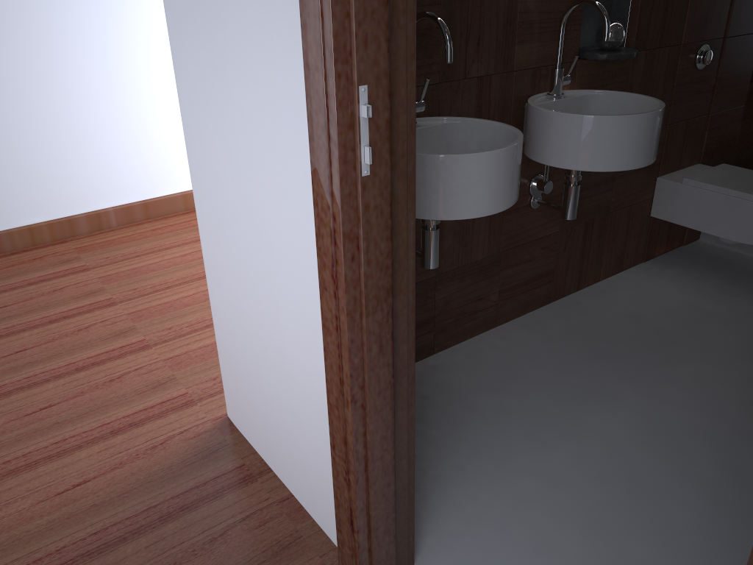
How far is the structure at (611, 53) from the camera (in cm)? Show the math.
Opposite edges: (578, 53), (637, 53)
Physical size ~ 20.9 cm
Size in the image = 637 - 578 = 59 px
Focal length ~ 650 px
Depth = focal length * physical size / size in the image = 650 * 20.9 / 59 = 230.3 cm
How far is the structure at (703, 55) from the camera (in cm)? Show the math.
Opposite edges: (704, 44), (704, 67)
Physical size ~ 9.6 cm
Size in the image = 67 - 44 = 23 px
Depth = focal length * physical size / size in the image = 650 * 9.6 / 23 = 271.3 cm
